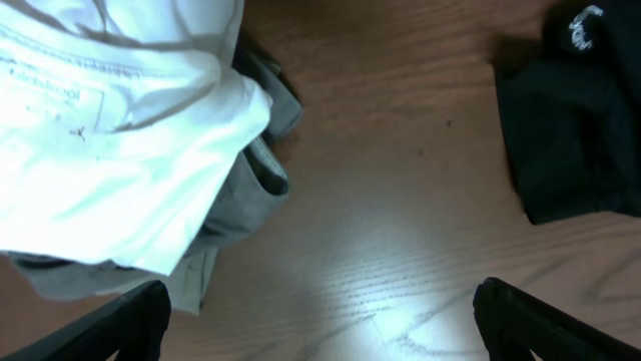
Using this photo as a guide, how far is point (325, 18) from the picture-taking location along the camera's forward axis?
30.2cm

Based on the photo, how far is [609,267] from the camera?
1.049 feet

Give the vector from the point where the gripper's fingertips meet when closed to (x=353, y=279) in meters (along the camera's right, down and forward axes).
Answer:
(0.031, 0.065, 0.233)

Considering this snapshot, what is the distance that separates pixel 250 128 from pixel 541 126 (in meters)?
0.265

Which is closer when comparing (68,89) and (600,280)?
(68,89)

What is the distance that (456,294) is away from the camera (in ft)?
1.073

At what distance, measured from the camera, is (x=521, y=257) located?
0.321m

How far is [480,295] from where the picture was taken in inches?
3.68

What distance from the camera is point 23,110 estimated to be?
186mm

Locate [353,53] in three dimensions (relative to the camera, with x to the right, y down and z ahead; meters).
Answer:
(0.028, -0.119, 0.305)

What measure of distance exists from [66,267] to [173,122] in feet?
0.547

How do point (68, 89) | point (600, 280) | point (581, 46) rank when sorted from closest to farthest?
1. point (68, 89)
2. point (581, 46)
3. point (600, 280)

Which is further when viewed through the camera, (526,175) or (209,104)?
(526,175)

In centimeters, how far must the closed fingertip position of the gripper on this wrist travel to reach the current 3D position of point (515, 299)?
5.1

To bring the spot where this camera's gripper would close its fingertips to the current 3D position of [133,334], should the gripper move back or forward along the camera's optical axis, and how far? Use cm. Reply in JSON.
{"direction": "back", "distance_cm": 1.7}

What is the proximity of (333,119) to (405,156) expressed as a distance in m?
0.078

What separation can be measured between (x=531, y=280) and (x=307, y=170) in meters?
0.249

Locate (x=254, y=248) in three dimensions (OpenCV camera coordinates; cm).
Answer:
(-6.9, 6.7, 32.8)

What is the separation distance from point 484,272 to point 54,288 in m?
0.391

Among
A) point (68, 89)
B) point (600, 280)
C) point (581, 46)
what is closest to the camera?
point (68, 89)

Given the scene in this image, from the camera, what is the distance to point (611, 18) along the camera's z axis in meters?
0.257

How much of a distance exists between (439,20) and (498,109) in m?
0.100

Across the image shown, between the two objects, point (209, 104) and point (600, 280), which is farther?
point (600, 280)

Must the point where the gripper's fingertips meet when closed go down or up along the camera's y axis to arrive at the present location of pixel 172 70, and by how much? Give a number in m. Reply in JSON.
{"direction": "up", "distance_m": 0.100}

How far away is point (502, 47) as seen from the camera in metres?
0.300

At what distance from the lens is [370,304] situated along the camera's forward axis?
0.331 meters

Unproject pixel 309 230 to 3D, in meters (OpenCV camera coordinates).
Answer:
(-0.013, 0.049, 0.324)
